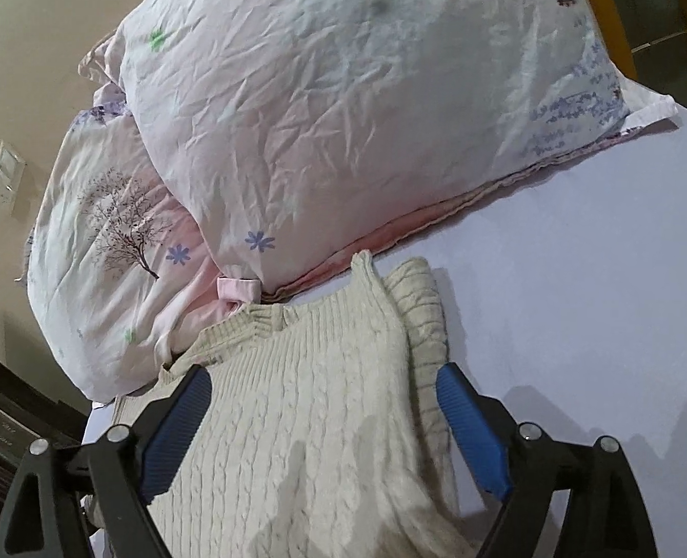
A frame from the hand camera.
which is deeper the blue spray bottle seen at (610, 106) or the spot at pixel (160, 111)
No blue spray bottle visible
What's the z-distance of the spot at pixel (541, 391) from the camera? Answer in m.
Around 0.137 m
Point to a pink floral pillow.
(326, 105)
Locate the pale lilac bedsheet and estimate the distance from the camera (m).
(583, 269), 0.161 m
